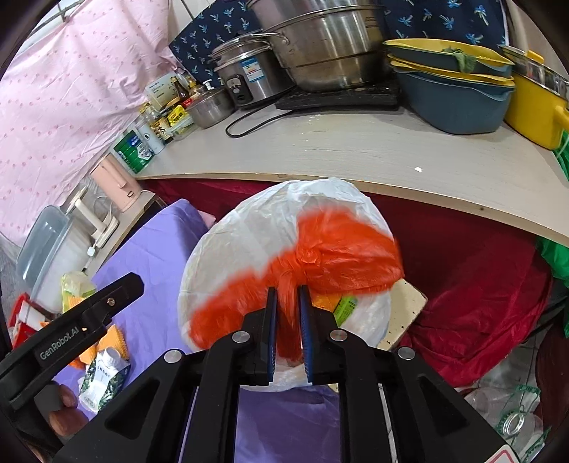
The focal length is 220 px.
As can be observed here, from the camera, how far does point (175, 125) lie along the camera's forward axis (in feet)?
2.565

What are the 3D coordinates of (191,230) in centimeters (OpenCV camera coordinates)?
(-20.5, -2.0, 45.0)

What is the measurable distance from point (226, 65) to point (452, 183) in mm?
673

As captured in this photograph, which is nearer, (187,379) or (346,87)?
(187,379)

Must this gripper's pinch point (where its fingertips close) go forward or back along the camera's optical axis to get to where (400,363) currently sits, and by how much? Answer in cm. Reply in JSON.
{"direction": "back", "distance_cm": 6.9}

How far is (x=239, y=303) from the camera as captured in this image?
0.451ft

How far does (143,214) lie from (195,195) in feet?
0.706

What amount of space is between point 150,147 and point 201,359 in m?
1.082

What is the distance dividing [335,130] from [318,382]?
1.254 ft

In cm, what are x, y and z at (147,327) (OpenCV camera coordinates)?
(-22.1, 13.9, 28.1)

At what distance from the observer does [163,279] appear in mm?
335

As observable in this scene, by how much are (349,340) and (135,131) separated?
1119mm

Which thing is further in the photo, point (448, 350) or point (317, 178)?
point (448, 350)

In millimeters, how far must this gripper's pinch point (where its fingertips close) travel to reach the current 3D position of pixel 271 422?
181

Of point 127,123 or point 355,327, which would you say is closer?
point 355,327

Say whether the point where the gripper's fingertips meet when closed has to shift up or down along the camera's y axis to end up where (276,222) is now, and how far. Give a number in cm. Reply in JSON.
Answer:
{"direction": "up", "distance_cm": 6.2}

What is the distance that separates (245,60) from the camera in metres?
0.478

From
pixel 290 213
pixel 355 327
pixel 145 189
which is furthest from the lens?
pixel 145 189

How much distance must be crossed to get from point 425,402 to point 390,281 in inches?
3.53

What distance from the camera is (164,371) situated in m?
0.056

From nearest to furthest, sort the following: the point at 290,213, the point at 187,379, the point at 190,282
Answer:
the point at 187,379 → the point at 190,282 → the point at 290,213

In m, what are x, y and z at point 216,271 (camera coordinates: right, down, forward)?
(-0.102, 0.048, 0.312)

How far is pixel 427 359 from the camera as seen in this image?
538 millimetres

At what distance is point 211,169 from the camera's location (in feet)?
1.435

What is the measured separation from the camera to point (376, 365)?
6.7cm

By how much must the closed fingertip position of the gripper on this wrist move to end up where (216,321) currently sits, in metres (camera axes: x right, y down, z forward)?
(-0.049, 0.021, 0.012)

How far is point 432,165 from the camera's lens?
223 mm
